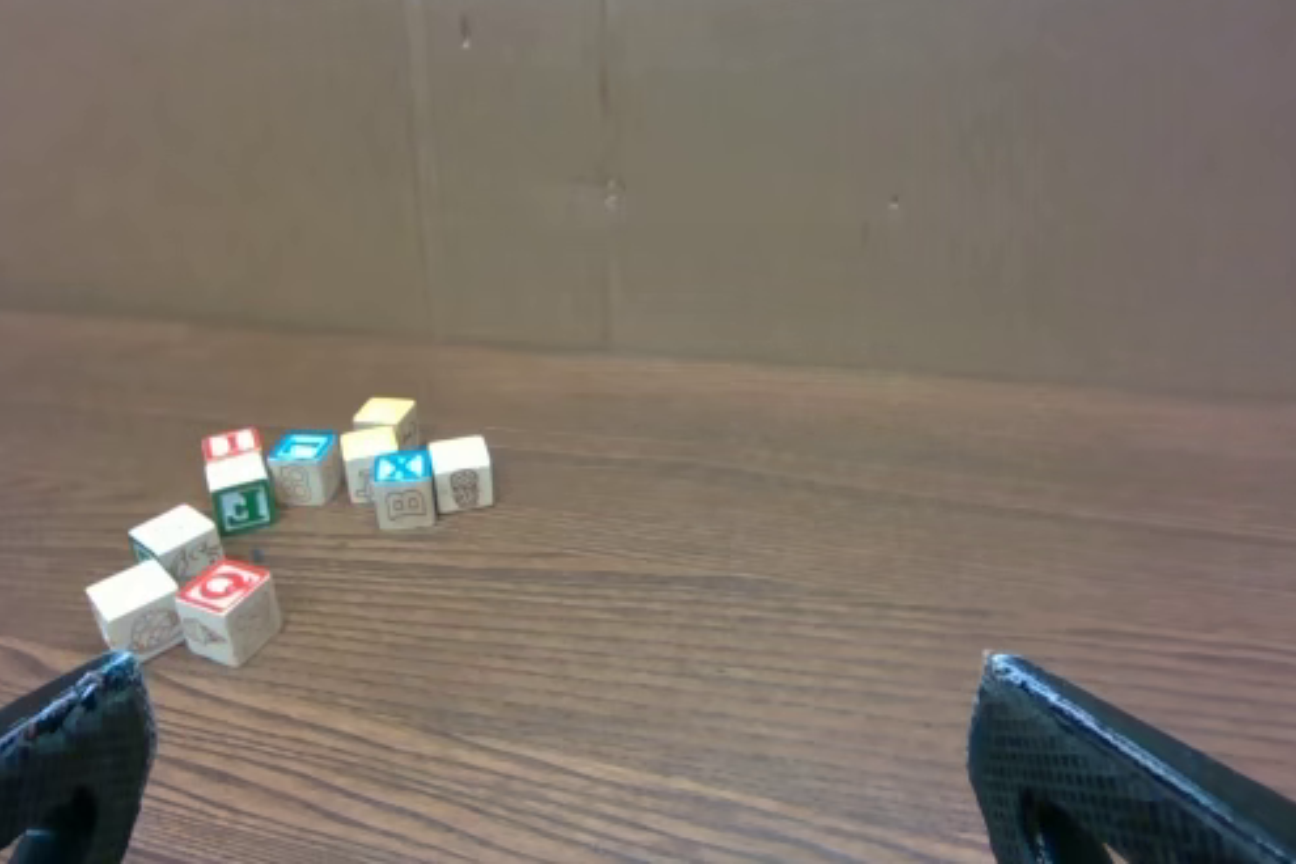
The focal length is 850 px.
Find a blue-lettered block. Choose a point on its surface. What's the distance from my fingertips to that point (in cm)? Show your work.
Where the fingertips would meet: at (553, 700), depth ≈ 9.5 cm
Blue-lettered block: at (401, 483), depth ≈ 43.8 cm
Forward = object depth - fingertip depth = 43.8 - 9.5 = 34.3 cm
Right of the fingertips ≈ -7.9 cm
Down from the fingertips ≈ 1.4 cm
Straight-line distance = √(forward² + right² + down²) = √(34.3² + (-7.9)² + 1.4²) = 35.2 cm
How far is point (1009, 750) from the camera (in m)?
0.09
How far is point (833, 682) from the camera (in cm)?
33.8
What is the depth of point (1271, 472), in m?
0.46
